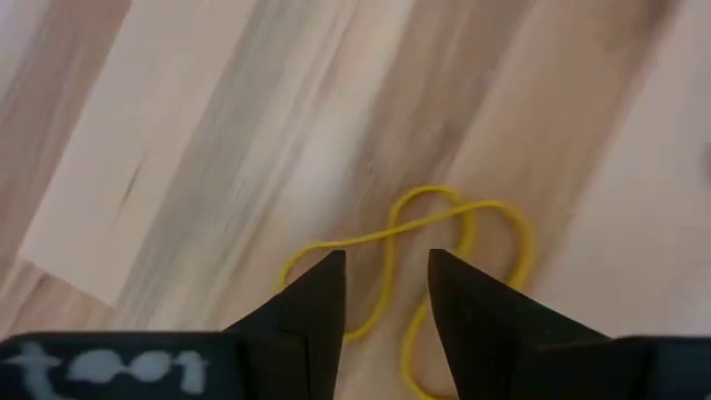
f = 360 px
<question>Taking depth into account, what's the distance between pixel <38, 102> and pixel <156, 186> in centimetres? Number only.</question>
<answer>5.6</answer>
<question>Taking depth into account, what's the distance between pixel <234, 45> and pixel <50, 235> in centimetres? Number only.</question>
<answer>9.9</answer>
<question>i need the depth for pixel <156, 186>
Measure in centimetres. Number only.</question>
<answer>13.1</answer>
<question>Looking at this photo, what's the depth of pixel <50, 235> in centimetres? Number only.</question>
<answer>13.4</answer>
